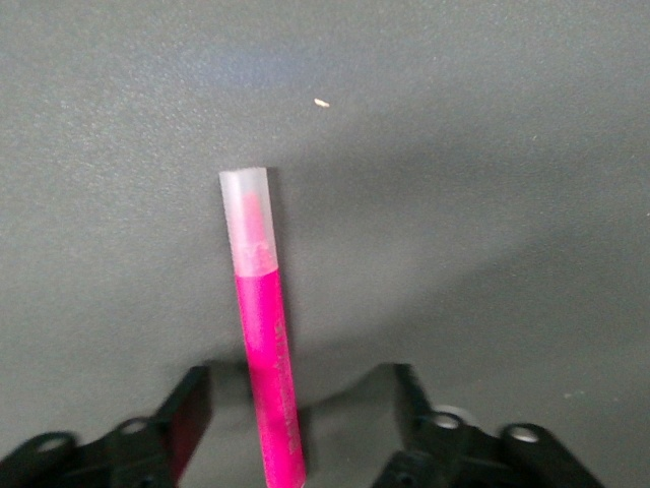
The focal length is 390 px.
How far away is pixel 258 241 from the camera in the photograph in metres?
0.14

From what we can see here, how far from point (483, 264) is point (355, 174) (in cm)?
6.1

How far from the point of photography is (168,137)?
135mm

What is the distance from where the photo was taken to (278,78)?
132 millimetres

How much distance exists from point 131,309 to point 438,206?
0.12 metres

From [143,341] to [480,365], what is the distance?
0.446 feet

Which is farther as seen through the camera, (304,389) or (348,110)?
(304,389)

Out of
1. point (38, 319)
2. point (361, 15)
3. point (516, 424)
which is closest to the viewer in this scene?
point (516, 424)

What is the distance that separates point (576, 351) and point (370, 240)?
100mm

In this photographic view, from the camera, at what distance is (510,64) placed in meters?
0.13

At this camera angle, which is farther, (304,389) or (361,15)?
(304,389)

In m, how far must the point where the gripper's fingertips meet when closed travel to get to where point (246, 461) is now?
0.04

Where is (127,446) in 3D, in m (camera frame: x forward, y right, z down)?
(0.102, -0.052, 0.052)

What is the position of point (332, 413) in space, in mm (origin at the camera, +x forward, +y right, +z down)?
(164, 2, 69)

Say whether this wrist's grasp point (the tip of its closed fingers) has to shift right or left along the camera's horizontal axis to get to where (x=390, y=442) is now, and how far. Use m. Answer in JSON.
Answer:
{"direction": "right", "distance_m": 0.037}

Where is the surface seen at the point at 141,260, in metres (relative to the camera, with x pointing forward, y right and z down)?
(0.145, -0.069, 0.005)

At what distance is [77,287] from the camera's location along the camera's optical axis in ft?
0.48

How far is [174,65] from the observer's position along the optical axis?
0.13 metres

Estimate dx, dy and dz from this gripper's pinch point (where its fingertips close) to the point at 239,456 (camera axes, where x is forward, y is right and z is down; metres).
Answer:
(0.003, -0.028, 0.027)

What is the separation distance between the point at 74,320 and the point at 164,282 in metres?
0.04

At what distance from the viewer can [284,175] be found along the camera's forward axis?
140 mm

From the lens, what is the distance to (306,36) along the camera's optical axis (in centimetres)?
12.9

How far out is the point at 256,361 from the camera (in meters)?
0.15

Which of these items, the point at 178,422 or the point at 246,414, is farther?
the point at 246,414

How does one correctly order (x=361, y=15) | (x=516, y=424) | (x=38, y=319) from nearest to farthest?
(x=516, y=424) → (x=361, y=15) → (x=38, y=319)

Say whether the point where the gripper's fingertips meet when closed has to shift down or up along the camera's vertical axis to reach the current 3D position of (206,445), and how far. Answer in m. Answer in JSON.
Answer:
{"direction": "down", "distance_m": 0.021}
